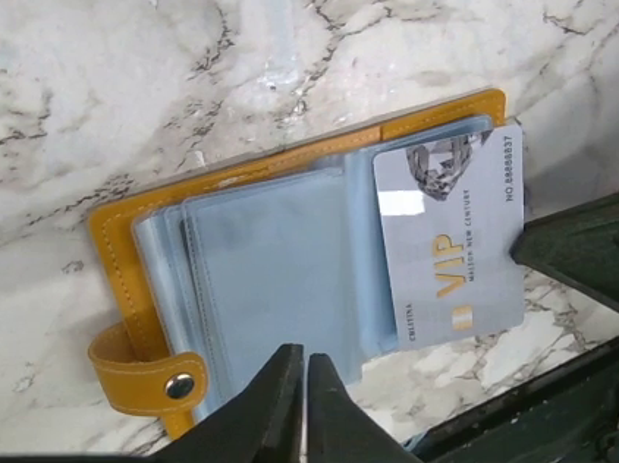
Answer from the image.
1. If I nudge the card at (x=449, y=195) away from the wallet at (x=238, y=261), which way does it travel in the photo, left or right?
right
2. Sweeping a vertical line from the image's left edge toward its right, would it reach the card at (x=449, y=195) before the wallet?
no
